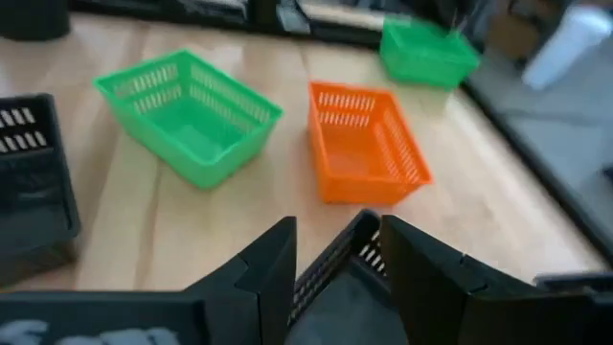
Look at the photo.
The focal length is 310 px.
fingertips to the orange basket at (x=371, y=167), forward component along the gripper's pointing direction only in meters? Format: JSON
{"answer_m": 0.260}
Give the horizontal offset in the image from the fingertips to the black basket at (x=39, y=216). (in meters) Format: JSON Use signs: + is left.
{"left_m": 0.227}
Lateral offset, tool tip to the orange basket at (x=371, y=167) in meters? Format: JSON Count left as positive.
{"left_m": -0.066}
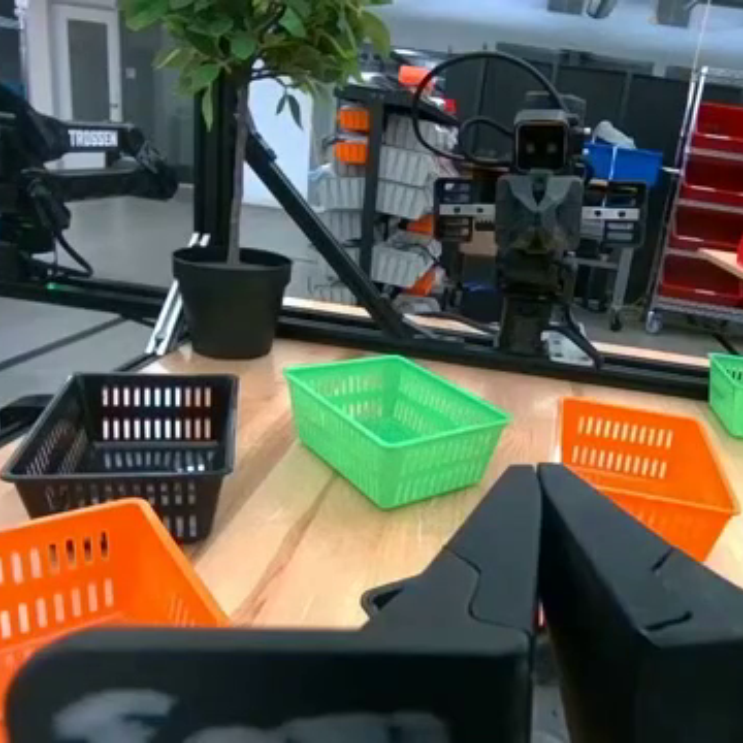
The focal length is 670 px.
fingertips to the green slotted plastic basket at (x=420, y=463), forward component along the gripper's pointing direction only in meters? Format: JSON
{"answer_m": 0.293}
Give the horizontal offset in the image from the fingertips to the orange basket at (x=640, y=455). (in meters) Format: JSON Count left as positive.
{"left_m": -0.126}
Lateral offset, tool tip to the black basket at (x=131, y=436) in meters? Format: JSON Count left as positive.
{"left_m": 0.252}
